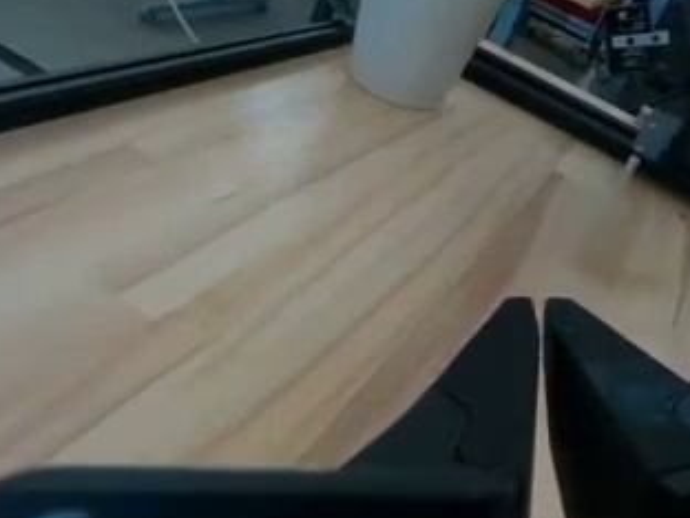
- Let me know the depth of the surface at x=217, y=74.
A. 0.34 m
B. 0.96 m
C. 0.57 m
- C
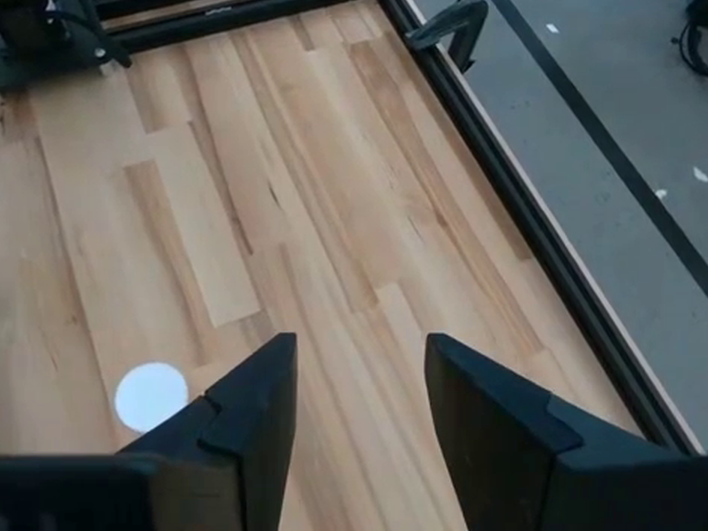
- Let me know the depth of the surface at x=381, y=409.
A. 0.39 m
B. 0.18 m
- A
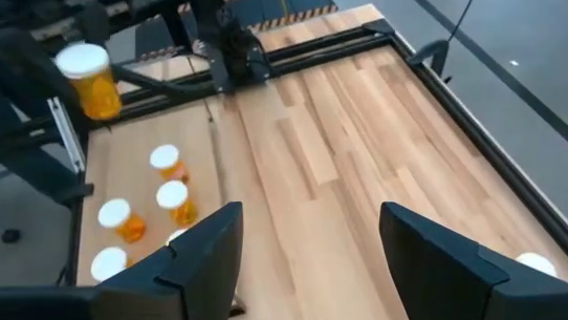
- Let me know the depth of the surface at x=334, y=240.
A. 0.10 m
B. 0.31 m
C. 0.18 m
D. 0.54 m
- D
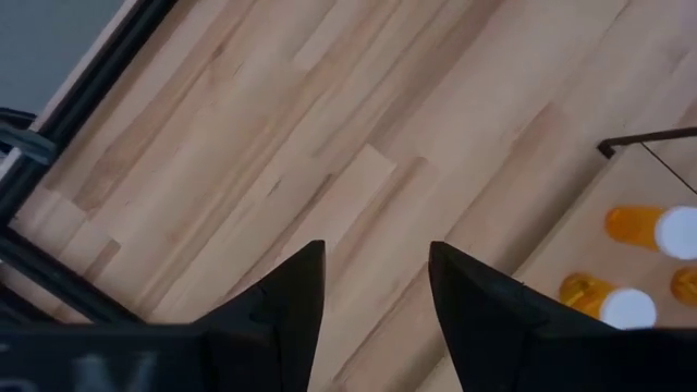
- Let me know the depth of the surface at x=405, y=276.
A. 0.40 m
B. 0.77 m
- A
